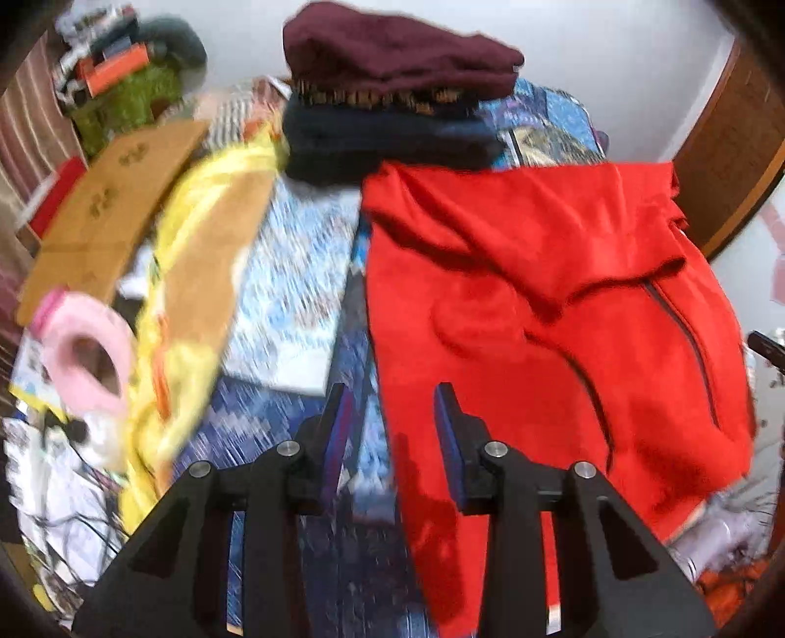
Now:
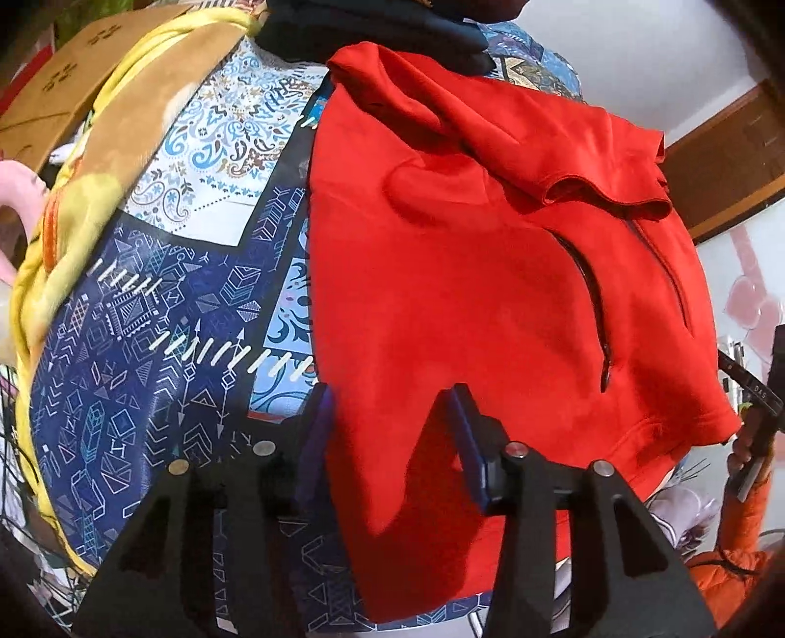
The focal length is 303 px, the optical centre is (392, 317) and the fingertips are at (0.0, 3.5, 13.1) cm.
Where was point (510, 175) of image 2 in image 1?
[534, 292]
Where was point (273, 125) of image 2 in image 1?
[327, 274]
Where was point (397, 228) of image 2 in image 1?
[446, 365]
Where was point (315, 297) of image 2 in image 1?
[390, 432]
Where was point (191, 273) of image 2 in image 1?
[292, 418]
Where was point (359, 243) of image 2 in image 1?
[419, 386]
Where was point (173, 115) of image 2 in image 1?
[241, 279]
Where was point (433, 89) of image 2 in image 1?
[455, 213]
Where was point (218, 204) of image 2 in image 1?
[299, 357]
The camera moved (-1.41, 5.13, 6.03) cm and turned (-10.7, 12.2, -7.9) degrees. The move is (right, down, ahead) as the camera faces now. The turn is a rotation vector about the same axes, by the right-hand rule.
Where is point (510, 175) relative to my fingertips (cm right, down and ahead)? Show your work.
In image 1: (534, 292)
Lens distortion: too large to triangulate
Depth: about 19.9 cm
Right of the camera: about 9.0 cm
Down from the camera: about -10.7 cm
From the fingertips = (right, down, depth) - fingertips = (9.0, -10.7, 19.9) - (0.0, 3.5, 13.1) = (9.0, -14.2, 6.8) cm
Is that point where the fingertips would close? no
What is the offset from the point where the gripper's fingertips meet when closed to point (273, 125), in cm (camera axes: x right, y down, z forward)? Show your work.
In image 1: (327, 274)
Lens distortion: too large to triangulate
Depth: about 19.9 cm
Right of the camera: about -9.9 cm
Down from the camera: about -15.9 cm
From the fingertips = (right, down, depth) - fingertips = (-9.9, -15.9, 19.9) - (0.0, 3.5, 13.1) = (-9.9, -19.4, 6.8) cm
Is that point where the fingertips would close? no
